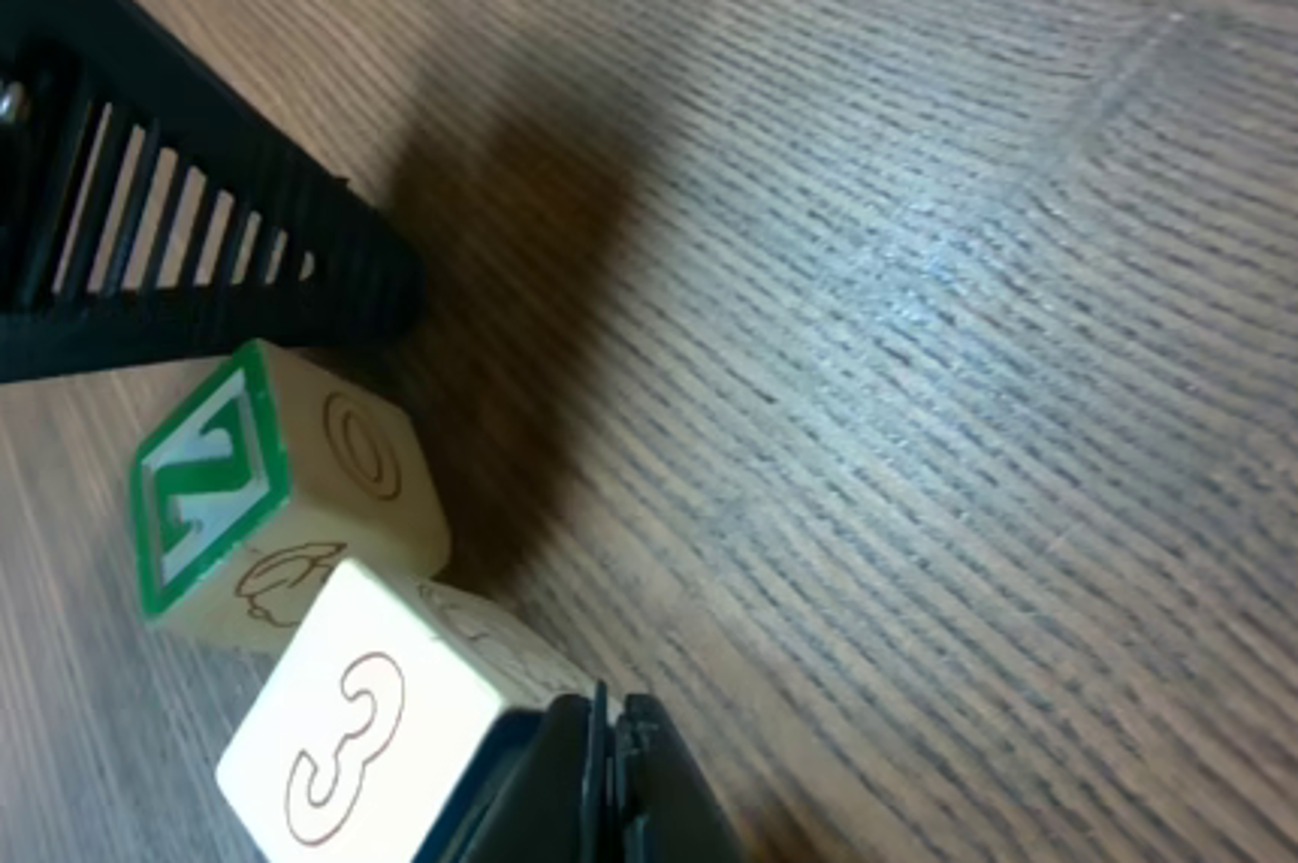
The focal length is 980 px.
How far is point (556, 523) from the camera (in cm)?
13.0
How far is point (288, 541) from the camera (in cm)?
12.0
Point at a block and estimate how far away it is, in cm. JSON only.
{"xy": [279, 475], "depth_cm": 11.9}
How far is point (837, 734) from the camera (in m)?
0.100
